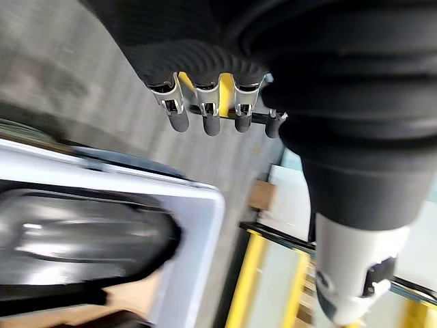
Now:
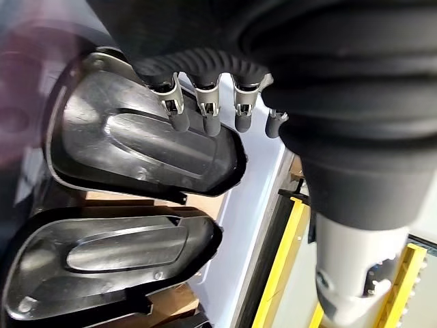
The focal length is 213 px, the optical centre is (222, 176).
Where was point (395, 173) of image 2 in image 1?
on the gripper
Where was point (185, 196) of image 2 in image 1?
[105, 294]
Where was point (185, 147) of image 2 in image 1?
[110, 237]
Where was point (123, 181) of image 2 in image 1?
[34, 292]
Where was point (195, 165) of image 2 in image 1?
[123, 249]
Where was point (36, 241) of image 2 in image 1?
out of view
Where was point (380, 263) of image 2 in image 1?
on the gripper
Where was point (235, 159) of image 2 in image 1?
[170, 232]
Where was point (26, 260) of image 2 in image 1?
out of view
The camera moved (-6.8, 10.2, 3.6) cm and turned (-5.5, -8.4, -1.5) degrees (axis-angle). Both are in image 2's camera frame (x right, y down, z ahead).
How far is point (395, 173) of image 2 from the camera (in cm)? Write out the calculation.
In image 1: it moves with the camera, so can't triangulate
Estimated depth ≈ 4.8 cm
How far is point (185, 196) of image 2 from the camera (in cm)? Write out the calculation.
In image 1: (105, 294)
Lens distortion: small
Corrected for the turn = (105, 294) rotated by (5.5, 8.4, 1.5) degrees = (145, 260)
Disparity in y = 260 − 196 = 64 px
Pixels from centre = 260 − 176 = 84 px
Depth = (focal length × move down − pixels from centre × move ahead) ÷ disparity = (213 × 10.2 − 84 × 3.6) ÷ 64 = (2172.6 − 302.4) ÷ 64 = 1870.2 ÷ 64 = 29.2 cm
